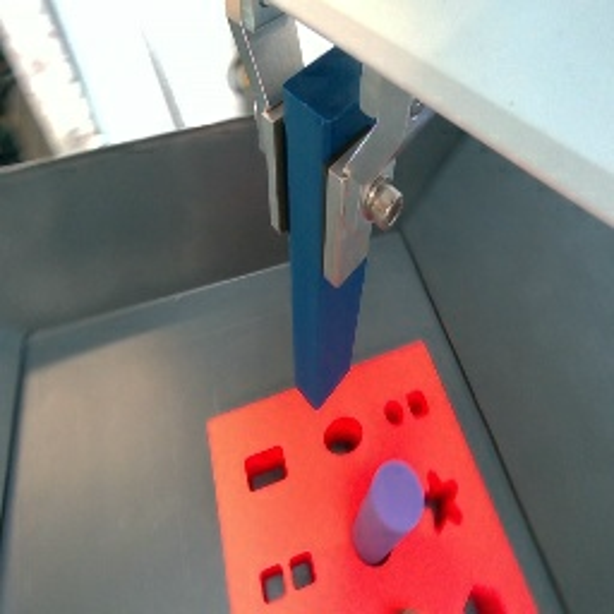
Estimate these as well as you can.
Question: Using depth, how far is the surface at (572, 375) from the surface at (41, 579) (m)? Return JSON.
Answer: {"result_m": 0.518}

Question: Can you tell me which is farther away, the surface at (255, 169) or the surface at (257, 272)? Return JSON.
Answer: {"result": "surface at (257, 272)"}

Question: The surface at (41, 579) — depth (m)? Return JSON.
Answer: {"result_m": 0.342}

Question: I want to know how far the surface at (279, 468) is from the surface at (166, 452). [m] Return JSON.
Answer: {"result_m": 0.122}

Question: Check: the surface at (572, 375) nearer than 0.5 metres to camera? Return JSON.
Answer: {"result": true}

Question: The surface at (166, 452) is how far from the camera (m)? Return JSON.
Answer: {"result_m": 0.394}

